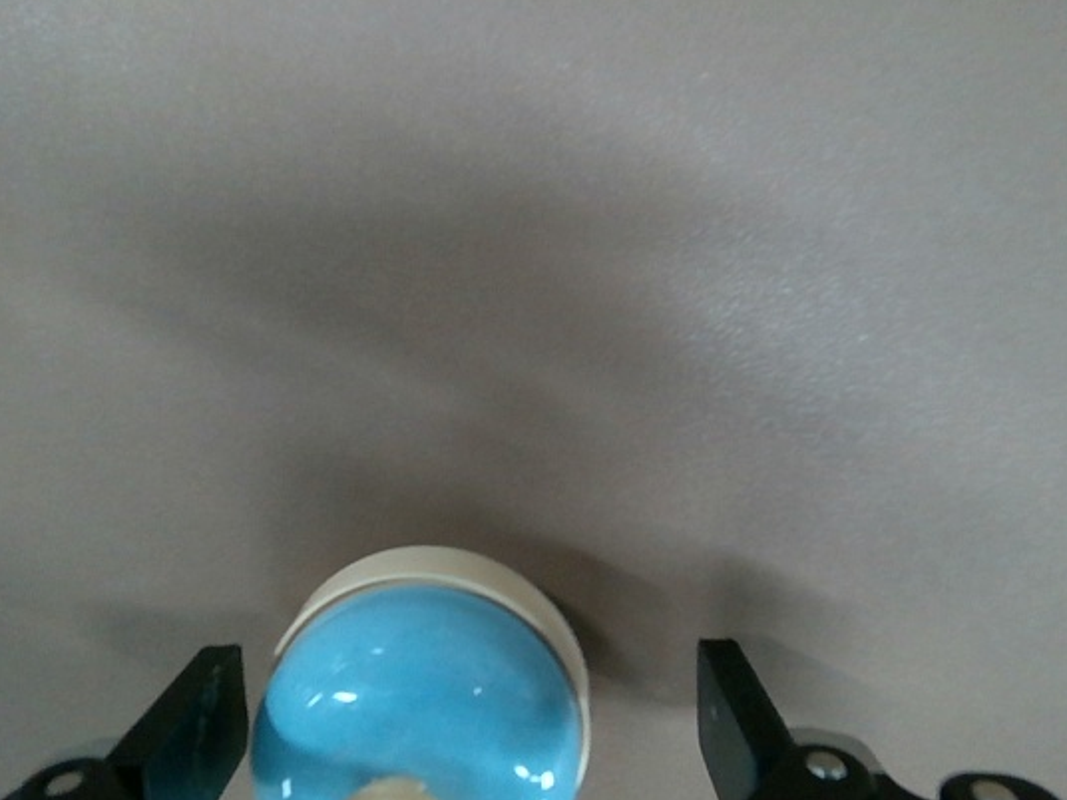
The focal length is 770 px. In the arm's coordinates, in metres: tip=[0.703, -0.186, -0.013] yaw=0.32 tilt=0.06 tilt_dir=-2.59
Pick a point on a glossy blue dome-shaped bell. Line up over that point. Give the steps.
Glossy blue dome-shaped bell: pixel (423, 721)
Going straight down, the gripper lands at: (471, 655)
Error right in the image ≈ -0.002 m
Error up in the image ≈ 0.013 m (measured parallel to the ground, though from here the point appears below the landing spot)
Image right, in the arm's axes = (cos(yaw), sin(yaw)) = (cos(0.32), sin(0.32)) = (0.949, 0.315)
Image up, in the arm's axes = (-sin(yaw), cos(yaw)) = (-0.315, 0.949)
Move = error right × image right + error up × image up = -0.002 × (0.949, 0.315) + 0.013 × (-0.315, 0.949) = (-0.006, 0.012) m
Target = tip + move = (0.703, -0.186) + (-0.006, 0.012) = (0.697, -0.174) m
Distance to move = √((-0.006)² + 0.012²) = 0.013 m
Already lined up (within 0.02 m)? 0.013 < 0.02, so yes
